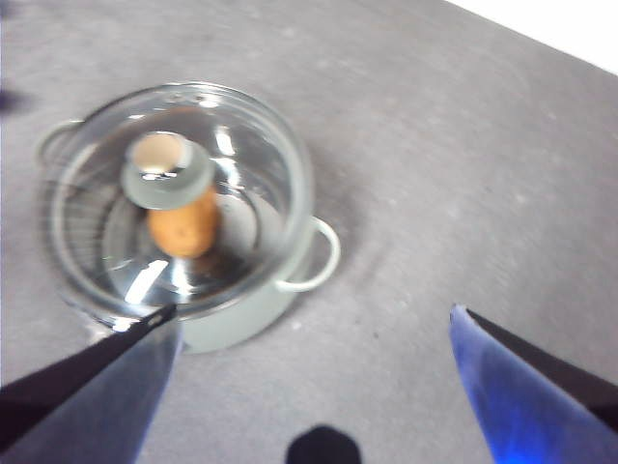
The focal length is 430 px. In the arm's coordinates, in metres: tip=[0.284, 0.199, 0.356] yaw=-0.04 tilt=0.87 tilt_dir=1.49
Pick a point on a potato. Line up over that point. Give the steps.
Potato: at (184, 227)
Going straight down, the gripper lands at: (291, 419)
Gap right in the picture ≈ -0.108 m
Gap up in the picture ≈ 0.153 m
Picture right, in the arm's axes = (cos(yaw), sin(yaw)) = (cos(-0.04), sin(-0.04)) = (0.999, -0.040)
Picture up, in the arm's axes = (-sin(yaw), cos(yaw)) = (0.040, 0.999)
Move = gap right × picture right + gap up × picture up = -0.108 × (0.999, -0.040) + 0.153 × (0.040, 0.999) = (-0.102, 0.157) m
New position = tip + move = (0.284, 0.199) + (-0.102, 0.157) = (0.182, 0.356) m
Distance to move = √((-0.102)² + 0.157²) = 0.187 m
Lined up before moving (within 0.02 m)? 0.187 ≥ 0.02, so no
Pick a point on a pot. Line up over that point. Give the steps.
Pot: at (233, 324)
Going straight down, the gripper lands at: (291, 419)
Gap right in the picture ≈ -0.056 m
Gap up in the picture ≈ 0.066 m
Picture right, in the arm's axes = (cos(yaw), sin(yaw)) = (cos(-0.04), sin(-0.04)) = (0.999, -0.040)
Picture up, in the arm's axes = (-sin(yaw), cos(yaw)) = (0.040, 0.999)
Move = gap right × picture right + gap up × picture up = -0.056 × (0.999, -0.040) + 0.066 × (0.040, 0.999) = (-0.053, 0.068) m
New position = tip + move = (0.284, 0.199) + (-0.053, 0.068) = (0.231, 0.267) m
Distance to move = √((-0.053)² + 0.068²) = 0.086 m
Lined up before moving (within 0.02 m)? 0.086 ≥ 0.02, so no
